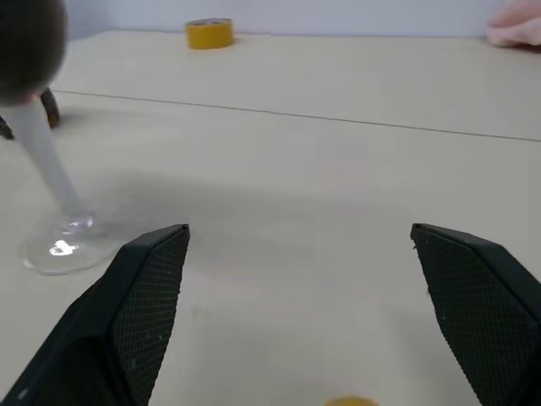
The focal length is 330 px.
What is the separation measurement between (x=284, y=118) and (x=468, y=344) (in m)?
0.287

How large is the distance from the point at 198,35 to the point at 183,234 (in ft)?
1.861

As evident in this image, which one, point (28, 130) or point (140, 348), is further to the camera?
point (28, 130)

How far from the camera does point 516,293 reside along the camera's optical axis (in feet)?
0.203

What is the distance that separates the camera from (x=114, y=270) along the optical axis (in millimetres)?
68

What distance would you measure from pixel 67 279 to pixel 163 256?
0.137 m

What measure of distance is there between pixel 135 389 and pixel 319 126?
28.6 centimetres

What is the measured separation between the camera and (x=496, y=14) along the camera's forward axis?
50.5 cm

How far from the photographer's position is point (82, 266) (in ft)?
0.622

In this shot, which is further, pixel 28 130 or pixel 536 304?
pixel 28 130

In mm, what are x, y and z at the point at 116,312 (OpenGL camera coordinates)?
(-27, -20, -58)

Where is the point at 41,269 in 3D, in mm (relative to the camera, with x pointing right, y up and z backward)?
(-131, -39, -191)

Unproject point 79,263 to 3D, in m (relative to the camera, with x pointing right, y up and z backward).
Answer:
(-0.110, -0.036, -0.192)

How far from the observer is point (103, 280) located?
0.215 feet

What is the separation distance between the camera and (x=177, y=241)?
0.302ft

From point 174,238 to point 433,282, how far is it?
7.2cm

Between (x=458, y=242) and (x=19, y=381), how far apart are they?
0.092 m

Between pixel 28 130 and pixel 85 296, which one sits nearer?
pixel 85 296

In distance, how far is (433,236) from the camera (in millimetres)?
90

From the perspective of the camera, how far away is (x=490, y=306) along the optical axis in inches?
2.64

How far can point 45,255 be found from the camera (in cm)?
19.9
